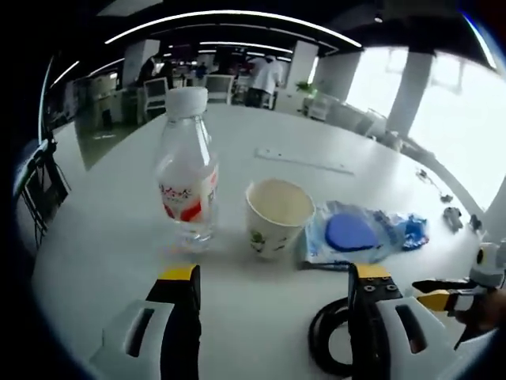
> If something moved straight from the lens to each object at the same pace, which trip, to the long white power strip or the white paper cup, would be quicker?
the white paper cup
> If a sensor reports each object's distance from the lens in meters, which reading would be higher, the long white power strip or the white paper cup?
the long white power strip
